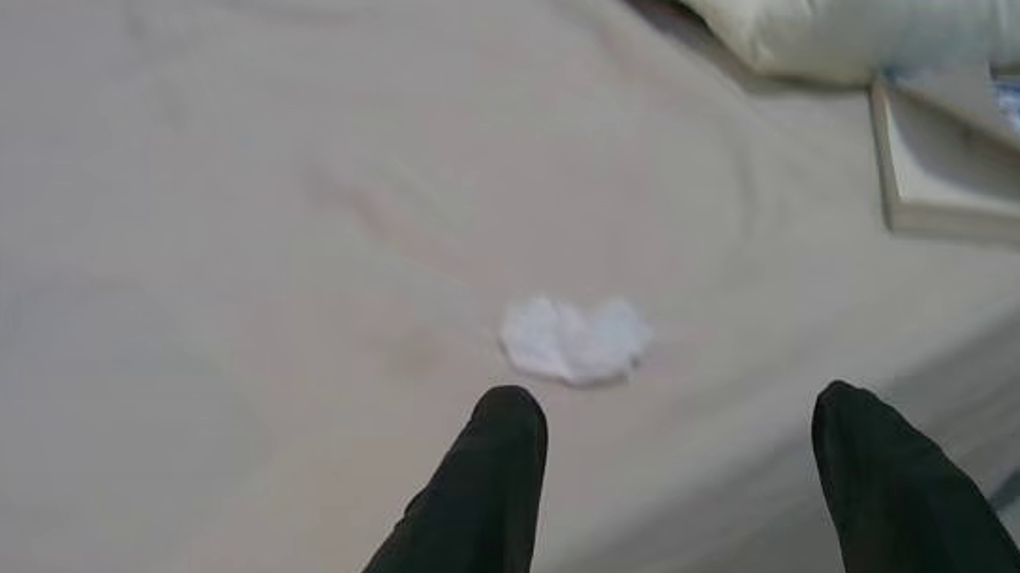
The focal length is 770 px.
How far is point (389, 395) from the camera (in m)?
0.35
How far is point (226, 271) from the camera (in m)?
0.40
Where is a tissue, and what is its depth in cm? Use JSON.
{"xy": [577, 335], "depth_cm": 37.1}
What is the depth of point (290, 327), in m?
0.37
